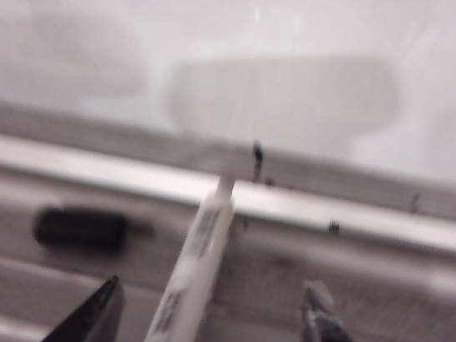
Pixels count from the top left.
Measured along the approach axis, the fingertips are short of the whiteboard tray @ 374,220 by 5.4 cm.
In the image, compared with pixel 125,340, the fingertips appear higher.
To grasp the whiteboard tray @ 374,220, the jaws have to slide right.
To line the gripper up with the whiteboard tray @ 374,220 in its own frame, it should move 6.0 cm right and 2.5 cm down.
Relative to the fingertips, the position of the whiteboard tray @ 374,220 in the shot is higher.
